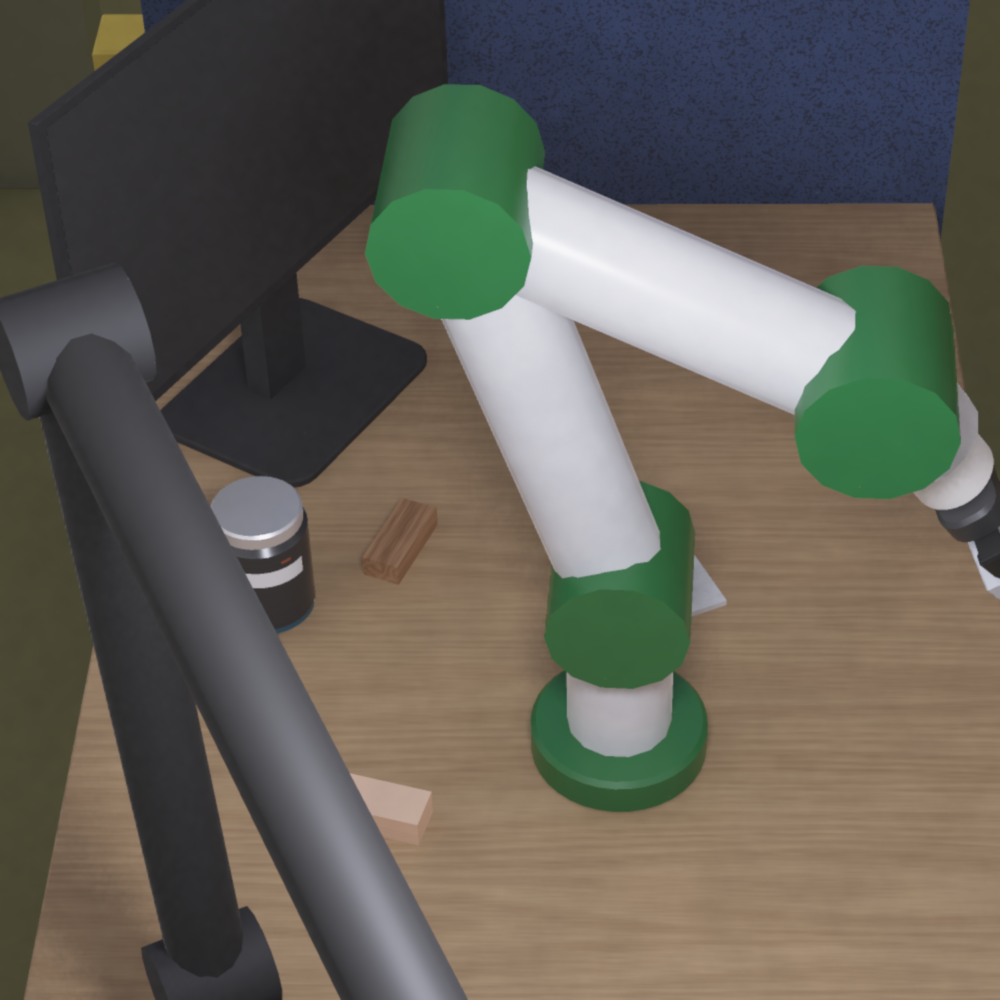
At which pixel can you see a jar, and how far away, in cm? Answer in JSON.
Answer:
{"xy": [270, 545], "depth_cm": 200.0}

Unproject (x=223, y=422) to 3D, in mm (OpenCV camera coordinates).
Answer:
(-248, -70, 2250)

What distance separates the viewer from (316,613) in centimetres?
208.9

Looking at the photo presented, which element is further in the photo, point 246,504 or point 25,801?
point 25,801

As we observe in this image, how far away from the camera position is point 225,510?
2.015 m

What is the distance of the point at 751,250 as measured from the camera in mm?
2431

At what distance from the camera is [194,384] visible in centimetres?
228.9

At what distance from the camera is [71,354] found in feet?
4.500

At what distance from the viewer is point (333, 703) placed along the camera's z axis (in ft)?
6.611

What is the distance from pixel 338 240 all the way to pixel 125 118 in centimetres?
56.5

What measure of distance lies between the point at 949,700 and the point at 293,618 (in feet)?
1.757

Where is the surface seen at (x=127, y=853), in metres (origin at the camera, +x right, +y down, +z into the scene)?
(-0.283, 0.269, 1.909)

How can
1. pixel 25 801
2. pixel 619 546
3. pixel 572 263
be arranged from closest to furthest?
1. pixel 572 263
2. pixel 619 546
3. pixel 25 801

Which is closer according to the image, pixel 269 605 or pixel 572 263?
pixel 572 263

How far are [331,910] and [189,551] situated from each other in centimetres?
21.9

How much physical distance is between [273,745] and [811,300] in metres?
0.558

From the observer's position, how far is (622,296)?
1595 mm

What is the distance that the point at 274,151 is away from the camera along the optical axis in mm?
2106
